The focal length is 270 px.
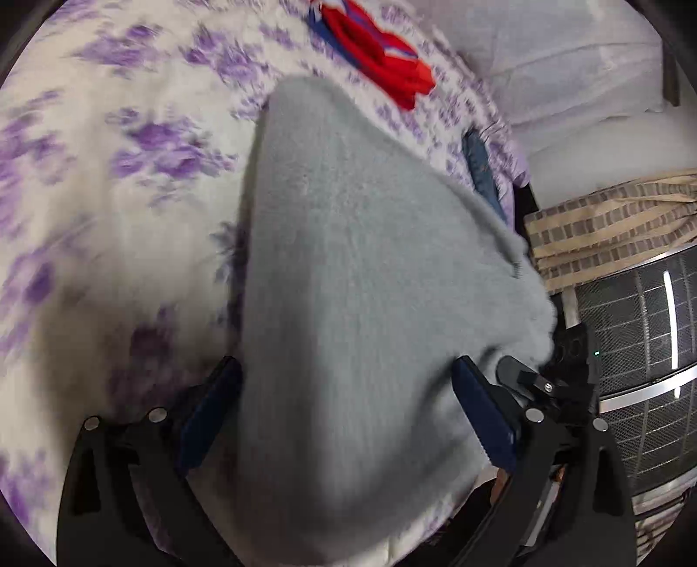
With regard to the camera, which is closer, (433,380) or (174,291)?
(174,291)

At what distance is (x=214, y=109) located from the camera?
0.105 m

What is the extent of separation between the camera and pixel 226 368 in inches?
3.50

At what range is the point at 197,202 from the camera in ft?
0.314

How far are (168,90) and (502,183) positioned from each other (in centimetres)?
91.6

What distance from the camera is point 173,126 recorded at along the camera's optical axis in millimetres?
86

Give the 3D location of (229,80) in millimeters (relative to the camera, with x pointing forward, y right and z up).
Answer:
(111, -68, 120)

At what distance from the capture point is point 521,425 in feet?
0.209

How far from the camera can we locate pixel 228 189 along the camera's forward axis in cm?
10.9

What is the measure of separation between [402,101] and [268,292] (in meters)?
0.356

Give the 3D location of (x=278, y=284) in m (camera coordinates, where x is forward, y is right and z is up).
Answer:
(0.102, -0.026, 0.001)

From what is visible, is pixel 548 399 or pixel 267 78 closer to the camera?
pixel 548 399

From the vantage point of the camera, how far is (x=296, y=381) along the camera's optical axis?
0.302 ft

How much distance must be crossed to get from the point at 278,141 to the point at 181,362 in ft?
0.346

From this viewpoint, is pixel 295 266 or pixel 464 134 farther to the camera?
pixel 464 134

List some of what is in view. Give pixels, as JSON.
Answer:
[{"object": "dark mesh basket", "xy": [644, 362]}, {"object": "grey fleece pants", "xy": [349, 270]}, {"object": "striped cloth", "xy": [610, 218]}, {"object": "purple-flowered cover", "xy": [109, 196]}]

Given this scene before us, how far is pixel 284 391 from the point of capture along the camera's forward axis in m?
0.091

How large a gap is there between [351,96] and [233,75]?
149 mm
